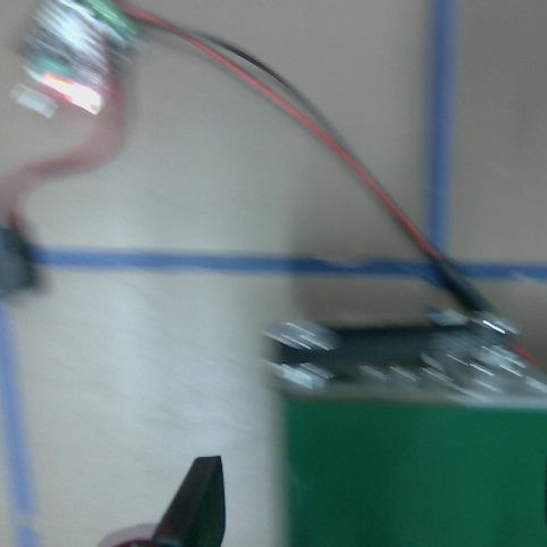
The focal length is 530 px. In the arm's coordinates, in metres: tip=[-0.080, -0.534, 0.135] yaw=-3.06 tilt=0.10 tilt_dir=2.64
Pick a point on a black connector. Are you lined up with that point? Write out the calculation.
Black connector: pixel (13, 261)
Going straight down, the gripper lands at: (353, 376)
Gap right in the image ≈ -0.169 m
Gap up in the image ≈ 0.050 m
Image right, in the arm's axes = (cos(yaw), sin(yaw)) = (cos(-3.06), sin(-3.06)) = (-0.997, -0.082)
Image up, in the arm's axes = (-sin(yaw), cos(yaw)) = (0.082, -0.997)
Move = gap right × image right + gap up × image up = -0.169 × (-0.997, -0.082) + 0.050 × (0.082, -0.997) = (0.173, -0.036) m
New position = tip + move = (-0.080, -0.534) + (0.173, -0.036) = (0.093, -0.570) m
Length of the move = √(0.173² + (-0.036)²) = 0.177 m
Lined up (within 0.02 m)? 0.177 ≥ 0.02, so no
